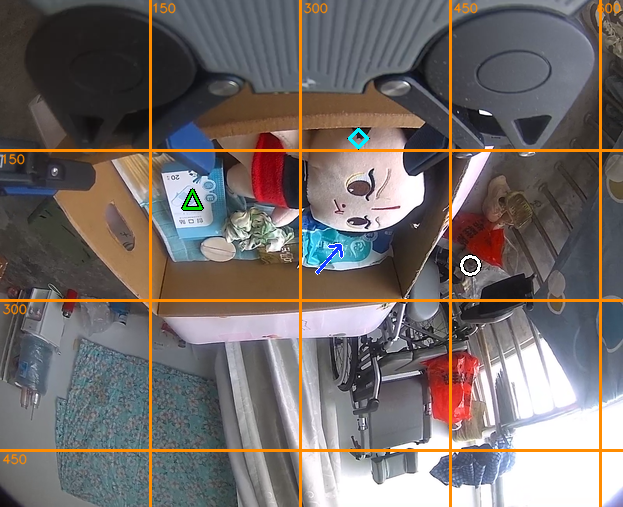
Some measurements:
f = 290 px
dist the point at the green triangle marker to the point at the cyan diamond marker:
22.3 cm
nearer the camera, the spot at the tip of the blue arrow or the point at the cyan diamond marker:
the point at the cyan diamond marker
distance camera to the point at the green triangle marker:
33.9 cm
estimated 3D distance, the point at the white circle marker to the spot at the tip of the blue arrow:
127.2 cm
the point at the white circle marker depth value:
137.3 cm
